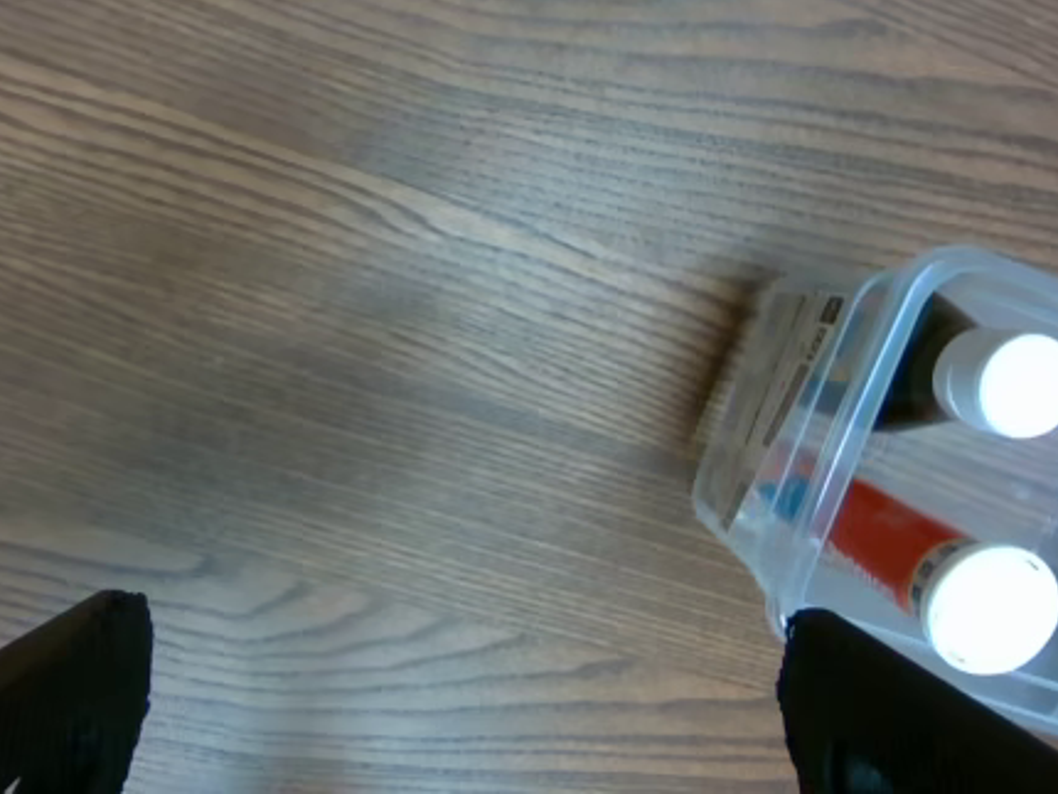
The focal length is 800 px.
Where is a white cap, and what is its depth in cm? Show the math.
Position in the image: (1005, 379)
Edges: (998, 433), (1011, 333)
Size in pixels = √((1011 − 998)² + (433 − 333)²) = 101 px
True size ≈ 2.8 cm
Depth = focal length × true size ÷ size in pixels = 800 × 2.8 ÷ 101 = 22.2 cm
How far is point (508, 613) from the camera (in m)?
0.332
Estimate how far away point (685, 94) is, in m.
0.311
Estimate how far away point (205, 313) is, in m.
0.300
